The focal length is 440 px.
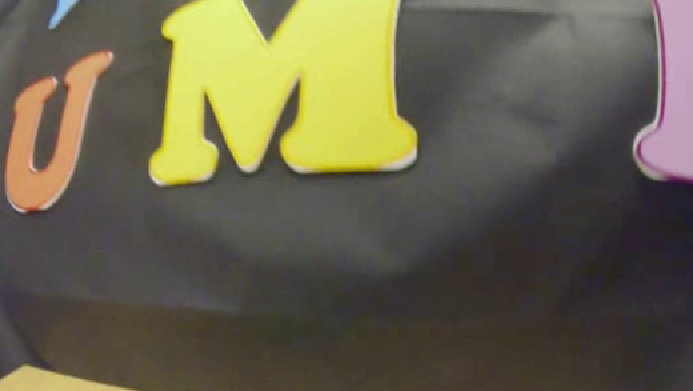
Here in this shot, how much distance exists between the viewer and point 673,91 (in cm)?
33.4

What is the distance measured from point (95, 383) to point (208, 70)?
59.3 centimetres

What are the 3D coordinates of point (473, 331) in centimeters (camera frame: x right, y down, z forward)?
(13.7, 16.4, 41.9)

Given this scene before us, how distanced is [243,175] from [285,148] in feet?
0.207

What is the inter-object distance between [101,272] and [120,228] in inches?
3.30

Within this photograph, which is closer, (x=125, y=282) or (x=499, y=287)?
(x=499, y=287)

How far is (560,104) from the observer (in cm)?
37.9

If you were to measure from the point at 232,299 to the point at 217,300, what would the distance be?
0.022 m

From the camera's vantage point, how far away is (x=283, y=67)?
47.9 centimetres

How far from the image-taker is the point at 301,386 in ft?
1.599

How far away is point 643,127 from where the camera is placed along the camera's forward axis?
0.348 metres

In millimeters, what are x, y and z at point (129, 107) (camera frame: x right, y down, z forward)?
(-319, -170, 558)

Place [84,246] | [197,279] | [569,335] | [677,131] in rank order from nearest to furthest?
[677,131] < [569,335] < [197,279] < [84,246]

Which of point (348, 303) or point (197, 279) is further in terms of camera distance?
point (197, 279)

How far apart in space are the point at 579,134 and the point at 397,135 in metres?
0.179

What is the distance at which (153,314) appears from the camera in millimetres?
525

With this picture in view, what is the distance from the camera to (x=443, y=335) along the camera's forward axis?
1.408 feet

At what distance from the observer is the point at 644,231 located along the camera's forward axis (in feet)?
1.172

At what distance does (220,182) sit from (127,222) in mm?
169

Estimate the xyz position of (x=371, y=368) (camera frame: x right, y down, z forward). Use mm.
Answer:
(25, 228, 458)

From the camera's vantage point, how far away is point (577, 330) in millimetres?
390

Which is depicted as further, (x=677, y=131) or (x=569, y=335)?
(x=569, y=335)

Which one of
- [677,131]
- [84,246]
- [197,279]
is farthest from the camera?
[84,246]
